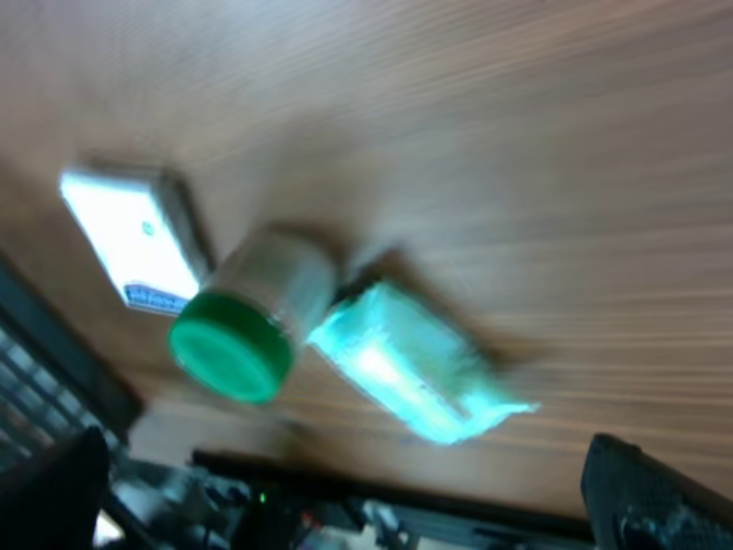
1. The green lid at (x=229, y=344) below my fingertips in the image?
Nope.
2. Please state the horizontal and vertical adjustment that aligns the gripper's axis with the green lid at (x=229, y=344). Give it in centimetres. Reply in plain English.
In gripper coordinates, pointing the fingers straight at the green lid at (x=229, y=344) calls for a shift of 5.6 centimetres to the left and 5.9 centimetres down.
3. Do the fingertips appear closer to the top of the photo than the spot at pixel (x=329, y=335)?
Nope.
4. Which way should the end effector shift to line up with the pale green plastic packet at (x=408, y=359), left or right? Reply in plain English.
Right.
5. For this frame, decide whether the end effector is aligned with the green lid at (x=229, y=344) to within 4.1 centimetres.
nope
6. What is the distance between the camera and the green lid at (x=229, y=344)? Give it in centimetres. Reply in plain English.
Looks like 23.9 centimetres.
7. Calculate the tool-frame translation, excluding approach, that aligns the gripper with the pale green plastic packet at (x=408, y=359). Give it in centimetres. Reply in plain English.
Move 3.4 centimetres to the right and 8.8 centimetres down.
